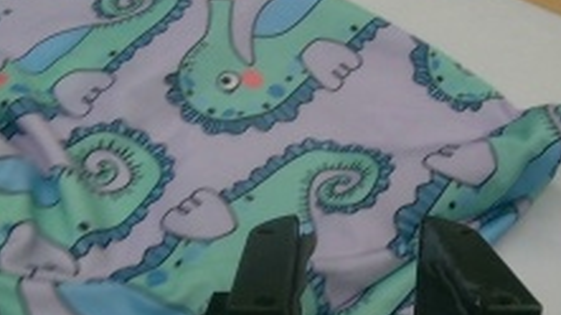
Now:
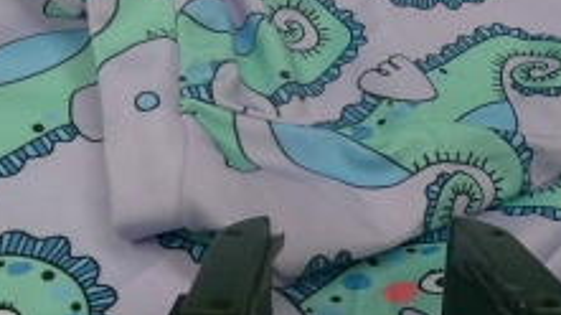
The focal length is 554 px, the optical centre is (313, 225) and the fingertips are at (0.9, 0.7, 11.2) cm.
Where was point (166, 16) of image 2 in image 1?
out of view
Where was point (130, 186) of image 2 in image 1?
out of view
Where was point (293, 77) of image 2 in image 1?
[94, 226]
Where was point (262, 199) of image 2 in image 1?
out of view
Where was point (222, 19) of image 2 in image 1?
[19, 178]
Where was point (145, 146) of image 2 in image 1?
out of view
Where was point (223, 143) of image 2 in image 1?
[6, 312]
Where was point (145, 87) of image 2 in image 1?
out of view
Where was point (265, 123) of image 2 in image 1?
[51, 285]
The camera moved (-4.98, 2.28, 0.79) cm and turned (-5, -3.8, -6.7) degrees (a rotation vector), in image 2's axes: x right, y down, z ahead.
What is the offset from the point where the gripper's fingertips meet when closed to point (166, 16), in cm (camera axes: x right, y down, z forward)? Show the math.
Same point in image 1: out of view, so can't triangulate
Estimated depth: about 16.1 cm
Right of the camera = (x - centre x) * depth / focal length = (166 - 313) * 16.1 / 554 = -4.3 cm
Down from the camera = (y - centre y) * depth / focal length = (16 - 225) * 16.1 / 554 = -6.1 cm
Offset = (right, down, depth) - fingertips = (-4.3, -6.1, 16.1) - (0.9, 0.7, 11.2) = (-5.2, -6.8, 4.9) cm
Between the fingers? no
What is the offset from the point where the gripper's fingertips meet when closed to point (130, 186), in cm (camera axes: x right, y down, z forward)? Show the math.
Same point in image 1: out of view, so can't triangulate
Estimated depth: about 13.3 cm
Right of the camera = (x - centre x) * depth / focal length = (130 - 313) * 13.3 / 554 = -4.4 cm
Down from the camera = (y - centre y) * depth / focal length = (186 - 225) * 13.3 / 554 = -0.9 cm
Offset = (right, down, depth) - fingertips = (-4.4, -0.9, 13.3) - (0.9, 0.7, 11.2) = (-5.3, -1.6, 2.1) cm
Between the fingers? no
